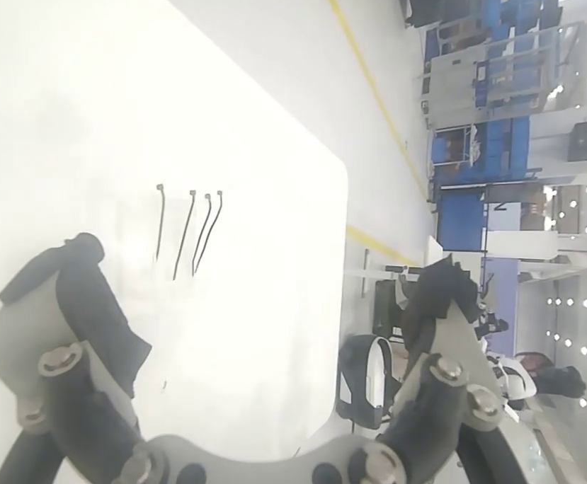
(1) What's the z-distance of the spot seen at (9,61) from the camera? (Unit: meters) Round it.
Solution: 0.2
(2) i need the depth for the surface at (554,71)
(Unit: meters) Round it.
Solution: 4.3
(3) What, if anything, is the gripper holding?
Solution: The gripper is not holding anything.
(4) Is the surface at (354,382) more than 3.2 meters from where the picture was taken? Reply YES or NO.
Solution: NO.
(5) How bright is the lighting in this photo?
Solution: Very bright, somewhat overexposed
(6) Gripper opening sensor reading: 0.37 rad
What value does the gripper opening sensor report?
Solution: 0.37 rad
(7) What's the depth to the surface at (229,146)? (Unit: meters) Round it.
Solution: 0.4
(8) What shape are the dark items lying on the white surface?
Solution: Long and thin, with small heads
